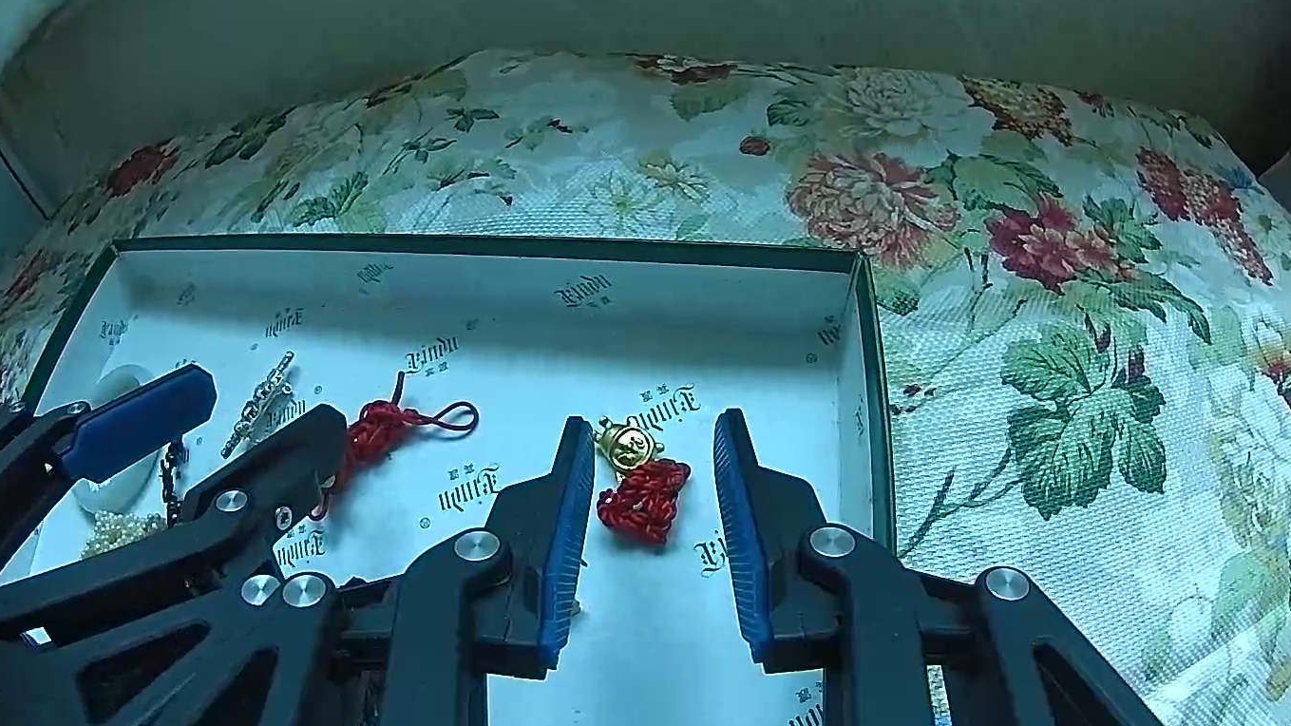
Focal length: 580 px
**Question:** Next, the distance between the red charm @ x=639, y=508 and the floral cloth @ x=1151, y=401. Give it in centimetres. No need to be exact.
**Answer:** It comes to 17 centimetres.

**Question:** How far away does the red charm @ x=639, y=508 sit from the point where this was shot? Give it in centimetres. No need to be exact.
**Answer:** 14 centimetres, roughly.

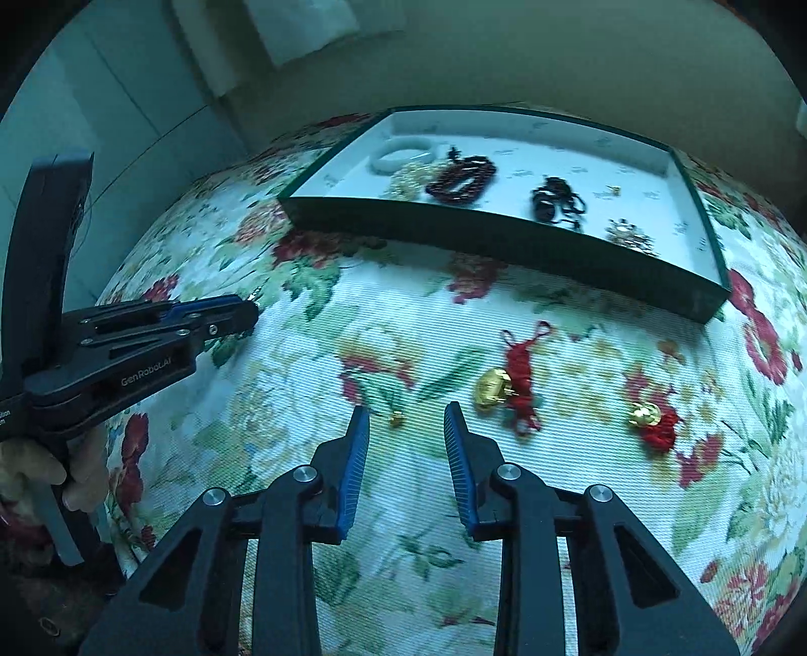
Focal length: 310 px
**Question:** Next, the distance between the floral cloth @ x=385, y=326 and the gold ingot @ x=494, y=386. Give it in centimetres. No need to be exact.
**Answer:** It comes to 7 centimetres.

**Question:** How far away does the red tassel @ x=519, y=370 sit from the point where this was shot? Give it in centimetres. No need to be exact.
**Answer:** 14 centimetres, roughly.

